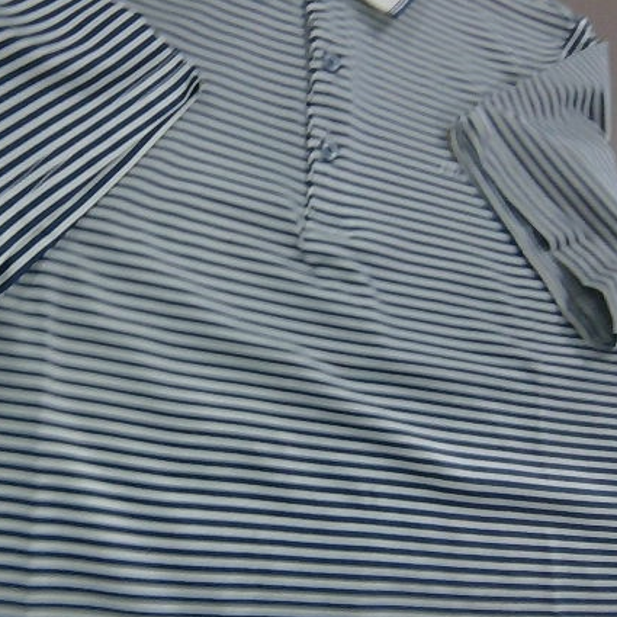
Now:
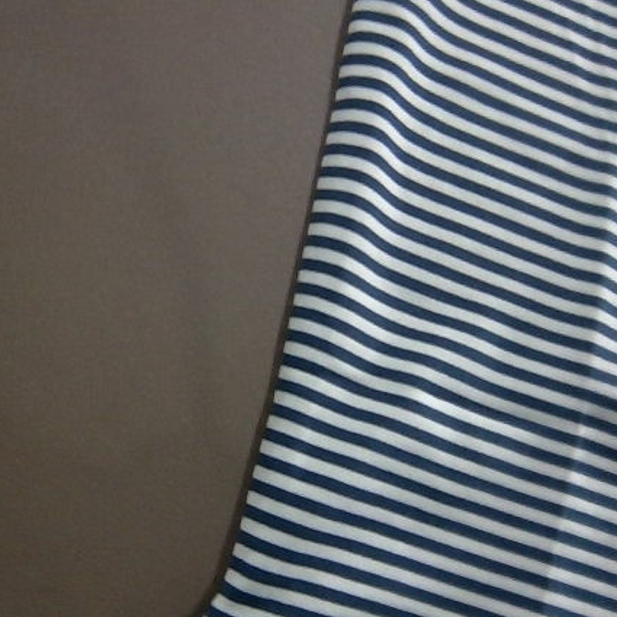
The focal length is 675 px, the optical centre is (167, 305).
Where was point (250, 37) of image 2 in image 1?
out of view
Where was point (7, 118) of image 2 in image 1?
out of view
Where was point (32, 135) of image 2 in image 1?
out of view
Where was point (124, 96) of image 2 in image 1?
out of view
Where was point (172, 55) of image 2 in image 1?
out of view
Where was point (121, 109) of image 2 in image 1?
out of view
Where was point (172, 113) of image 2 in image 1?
out of view
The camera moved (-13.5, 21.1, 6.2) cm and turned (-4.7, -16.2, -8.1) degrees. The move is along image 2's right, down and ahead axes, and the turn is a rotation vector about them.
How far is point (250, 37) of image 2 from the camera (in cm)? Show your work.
Same point in image 1: out of view, so can't triangulate
Depth by eye ≈ 18.4 cm
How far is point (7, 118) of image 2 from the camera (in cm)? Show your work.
Same point in image 1: out of view, so can't triangulate
Depth by eye ≈ 17.5 cm
